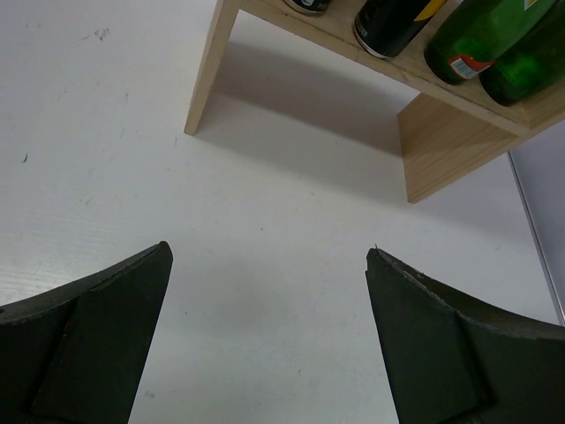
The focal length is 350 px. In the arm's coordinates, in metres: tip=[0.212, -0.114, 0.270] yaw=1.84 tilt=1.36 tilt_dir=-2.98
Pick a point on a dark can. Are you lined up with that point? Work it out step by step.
Dark can: at (393, 21)
Where the gripper would land if lowered vertically: (169, 328)
Gap right in the image ≈ 0.117 m
Gap up in the image ≈ 0.239 m
Image right, in the arm's axes = (cos(yaw), sin(yaw)) = (cos(1.84), sin(1.84)) = (-0.266, 0.964)
Image up, in the arm's axes = (-sin(yaw), cos(yaw)) = (-0.964, -0.266)
Move = gap right × image right + gap up × image up = 0.117 × (-0.266, 0.964) + 0.239 × (-0.964, -0.266) = (-0.262, 0.049) m
New position = tip + move = (0.212, -0.114) + (-0.262, 0.049) = (-0.050, -0.065) m
Length of the move = √((-0.262)² + 0.049²) = 0.267 m
Lined up (within 0.02 m)? 0.267 ≥ 0.02, so no
